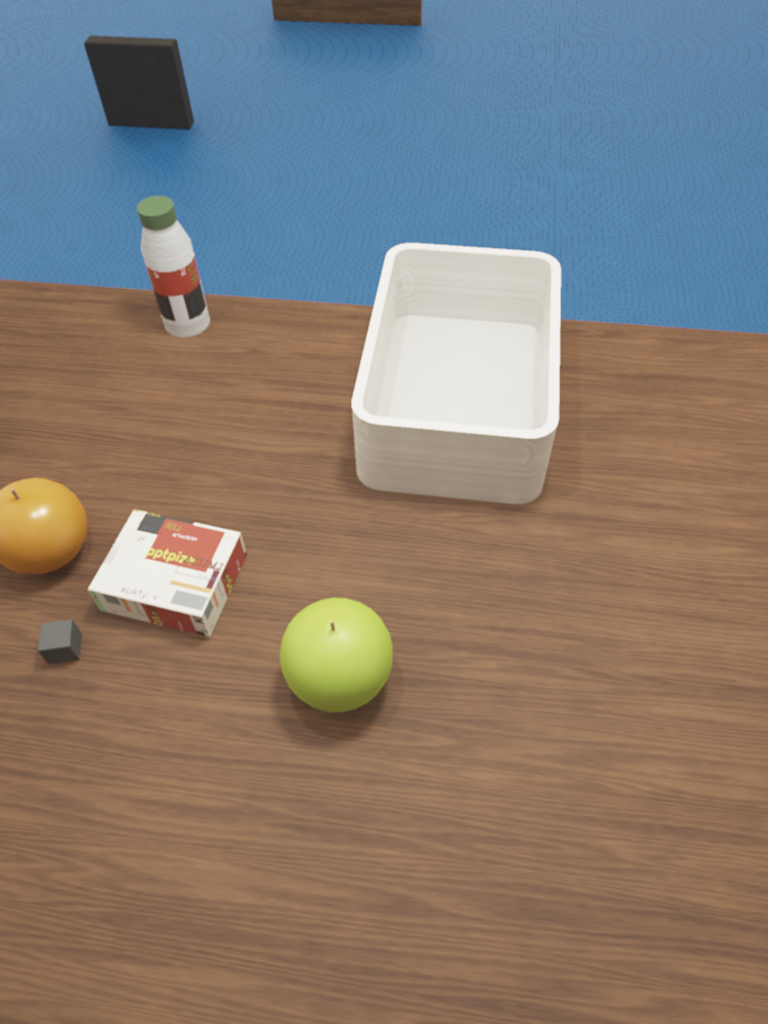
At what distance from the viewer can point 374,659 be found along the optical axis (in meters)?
0.47

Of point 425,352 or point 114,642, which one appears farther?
point 425,352

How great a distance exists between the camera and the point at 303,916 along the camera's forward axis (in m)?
0.43

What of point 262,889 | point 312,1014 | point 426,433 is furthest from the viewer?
point 426,433

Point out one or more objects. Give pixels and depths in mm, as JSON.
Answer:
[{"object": "bin", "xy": [460, 370], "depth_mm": 692}, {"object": "cube", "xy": [60, 641], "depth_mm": 517}]

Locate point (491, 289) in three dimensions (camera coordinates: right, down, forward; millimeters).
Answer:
(97, -201, 703)

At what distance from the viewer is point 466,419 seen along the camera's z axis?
25.83 inches

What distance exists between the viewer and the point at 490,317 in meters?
0.73

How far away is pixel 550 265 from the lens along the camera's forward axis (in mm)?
664

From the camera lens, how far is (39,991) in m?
0.41

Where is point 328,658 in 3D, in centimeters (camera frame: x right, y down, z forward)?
(-3.3, 8.7, 46.1)

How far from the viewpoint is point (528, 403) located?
0.67 m

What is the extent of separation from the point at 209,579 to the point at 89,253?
213.7cm

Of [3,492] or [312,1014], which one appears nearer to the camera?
[312,1014]

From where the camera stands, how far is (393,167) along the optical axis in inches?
102.72

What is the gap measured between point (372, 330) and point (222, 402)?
0.15 m

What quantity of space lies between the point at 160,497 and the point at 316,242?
75.72 inches

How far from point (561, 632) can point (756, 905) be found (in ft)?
0.63
